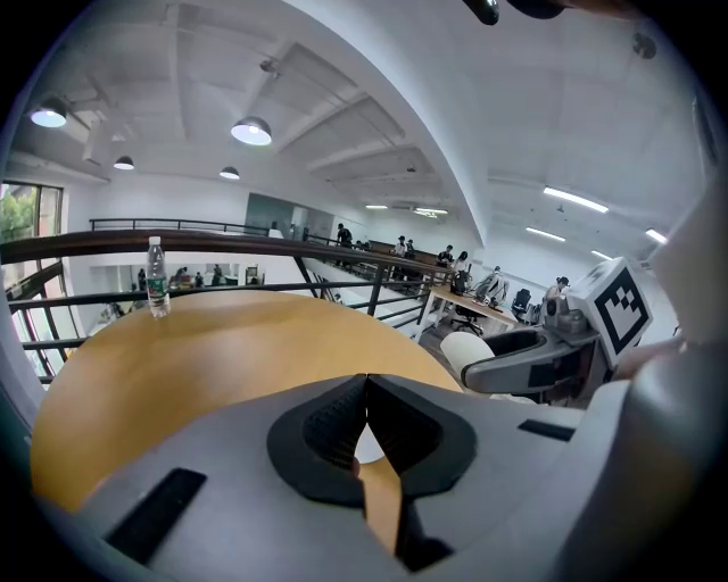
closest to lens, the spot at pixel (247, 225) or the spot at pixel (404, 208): the spot at pixel (247, 225)
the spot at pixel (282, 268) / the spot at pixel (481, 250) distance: 6.5 m
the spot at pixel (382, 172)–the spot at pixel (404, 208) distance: 1.8 m
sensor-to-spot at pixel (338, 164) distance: 4.6 m
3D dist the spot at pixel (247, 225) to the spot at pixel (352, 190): 4.1 m
